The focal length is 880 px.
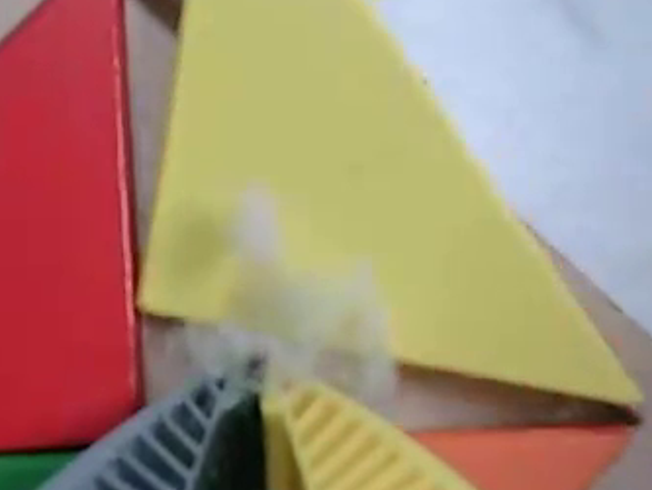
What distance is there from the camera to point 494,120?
0.435ft

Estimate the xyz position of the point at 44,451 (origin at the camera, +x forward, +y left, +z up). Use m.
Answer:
(0.117, 0.037, -0.027)

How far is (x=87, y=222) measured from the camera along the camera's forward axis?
0.388ft

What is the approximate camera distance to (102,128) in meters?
0.119

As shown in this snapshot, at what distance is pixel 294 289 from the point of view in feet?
0.379

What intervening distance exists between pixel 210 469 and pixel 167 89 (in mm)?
54

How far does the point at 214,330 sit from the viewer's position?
11.7 cm

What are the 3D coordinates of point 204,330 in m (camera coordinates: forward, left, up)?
(0.117, 0.016, -0.011)

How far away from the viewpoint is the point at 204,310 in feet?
0.384

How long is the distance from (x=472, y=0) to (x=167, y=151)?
52 mm

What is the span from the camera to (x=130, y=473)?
3.98 inches

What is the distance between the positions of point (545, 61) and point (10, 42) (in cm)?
7.7

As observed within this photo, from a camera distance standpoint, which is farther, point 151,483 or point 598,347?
point 598,347

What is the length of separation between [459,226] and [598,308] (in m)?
0.024

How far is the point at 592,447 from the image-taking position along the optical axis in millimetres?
124

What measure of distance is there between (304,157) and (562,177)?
42 millimetres

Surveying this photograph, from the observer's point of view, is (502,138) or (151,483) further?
(502,138)

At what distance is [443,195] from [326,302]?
0.070ft

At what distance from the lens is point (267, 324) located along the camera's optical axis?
0.115 meters

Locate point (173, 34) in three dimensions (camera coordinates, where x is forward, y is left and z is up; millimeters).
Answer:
(127, 22, 30)
